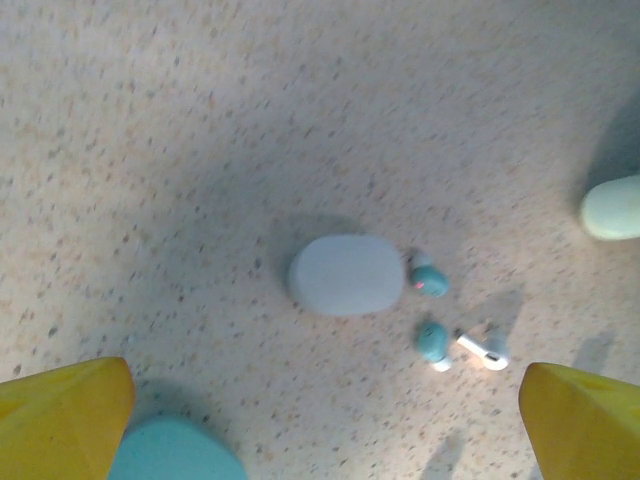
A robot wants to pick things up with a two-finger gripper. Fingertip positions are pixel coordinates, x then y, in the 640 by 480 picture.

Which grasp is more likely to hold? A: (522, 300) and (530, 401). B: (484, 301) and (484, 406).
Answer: B

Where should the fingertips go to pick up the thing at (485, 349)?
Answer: [[481, 385], [482, 318]]

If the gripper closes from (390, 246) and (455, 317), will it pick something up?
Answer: No

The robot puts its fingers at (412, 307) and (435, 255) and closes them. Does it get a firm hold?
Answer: Yes

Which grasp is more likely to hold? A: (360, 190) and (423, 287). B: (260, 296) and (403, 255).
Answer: B

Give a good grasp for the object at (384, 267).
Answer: [[335, 222], [340, 336]]

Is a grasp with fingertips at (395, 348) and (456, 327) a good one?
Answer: Yes

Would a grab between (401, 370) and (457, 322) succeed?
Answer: Yes

